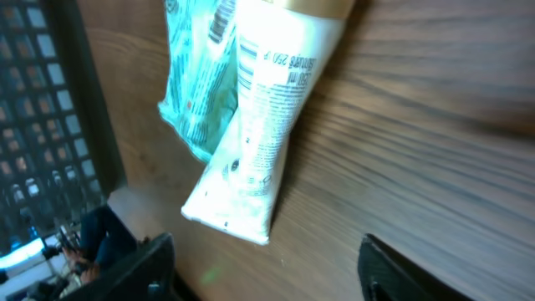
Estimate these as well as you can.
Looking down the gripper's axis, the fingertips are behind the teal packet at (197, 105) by 0.104 m.
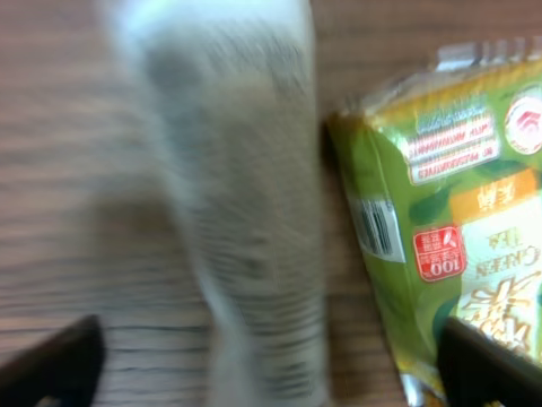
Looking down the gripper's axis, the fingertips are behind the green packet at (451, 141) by 0.027 m.
